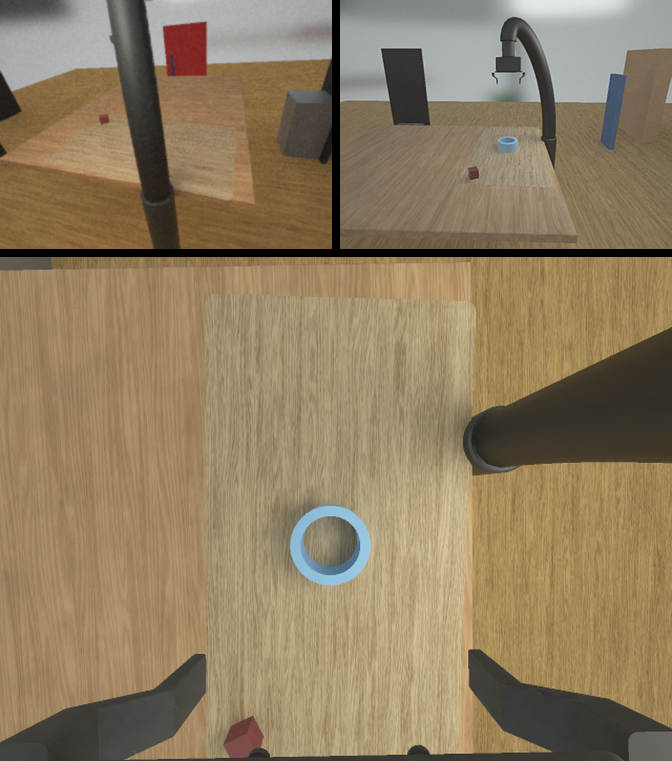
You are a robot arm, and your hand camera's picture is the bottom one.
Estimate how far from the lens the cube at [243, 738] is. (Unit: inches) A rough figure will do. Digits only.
17

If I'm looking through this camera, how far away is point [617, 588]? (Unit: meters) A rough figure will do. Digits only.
1.17

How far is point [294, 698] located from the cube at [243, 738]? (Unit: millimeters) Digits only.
82

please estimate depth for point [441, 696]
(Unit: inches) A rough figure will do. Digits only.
19

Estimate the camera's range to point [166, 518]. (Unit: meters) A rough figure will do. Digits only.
0.46

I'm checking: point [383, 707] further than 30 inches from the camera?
Nope.

